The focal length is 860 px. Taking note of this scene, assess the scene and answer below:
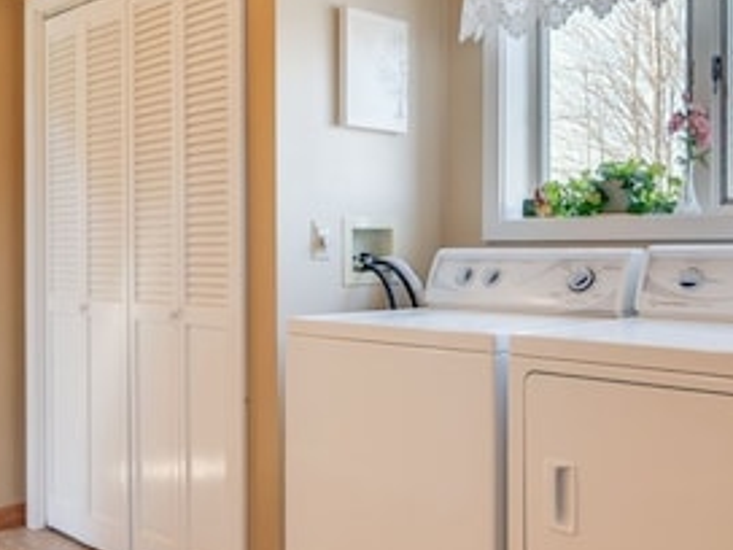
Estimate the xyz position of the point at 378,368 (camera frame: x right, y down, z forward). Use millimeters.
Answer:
(28, 223, 2042)

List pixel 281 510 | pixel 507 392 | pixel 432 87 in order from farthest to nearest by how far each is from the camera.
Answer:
pixel 432 87
pixel 281 510
pixel 507 392

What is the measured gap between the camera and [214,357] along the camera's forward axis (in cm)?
270

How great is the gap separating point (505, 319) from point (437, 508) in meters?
0.57

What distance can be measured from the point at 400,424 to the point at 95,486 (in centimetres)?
172

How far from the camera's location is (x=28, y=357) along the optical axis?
3.48 m

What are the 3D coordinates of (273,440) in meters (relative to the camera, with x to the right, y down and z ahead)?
(-0.27, 0.48, 2.49)

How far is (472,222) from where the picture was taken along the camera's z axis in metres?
2.90

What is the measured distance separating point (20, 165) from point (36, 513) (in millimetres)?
1439

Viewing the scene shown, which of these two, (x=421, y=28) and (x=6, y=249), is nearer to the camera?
(x=421, y=28)

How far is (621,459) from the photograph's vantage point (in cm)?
162

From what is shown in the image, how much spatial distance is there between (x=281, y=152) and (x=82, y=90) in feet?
3.95

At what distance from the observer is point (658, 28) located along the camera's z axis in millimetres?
2607

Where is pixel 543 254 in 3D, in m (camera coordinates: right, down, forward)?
(0.50, -0.06, 2.46)

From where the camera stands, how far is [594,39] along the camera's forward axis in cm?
275

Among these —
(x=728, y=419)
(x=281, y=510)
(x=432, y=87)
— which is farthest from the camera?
(x=432, y=87)

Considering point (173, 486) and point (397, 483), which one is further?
point (173, 486)

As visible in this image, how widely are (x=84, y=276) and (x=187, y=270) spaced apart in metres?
0.69

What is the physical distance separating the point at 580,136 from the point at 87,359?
6.48ft

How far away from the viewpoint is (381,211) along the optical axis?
2.76 meters

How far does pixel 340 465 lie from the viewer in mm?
2142

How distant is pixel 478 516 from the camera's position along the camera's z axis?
1844 millimetres

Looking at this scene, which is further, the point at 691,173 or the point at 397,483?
the point at 691,173
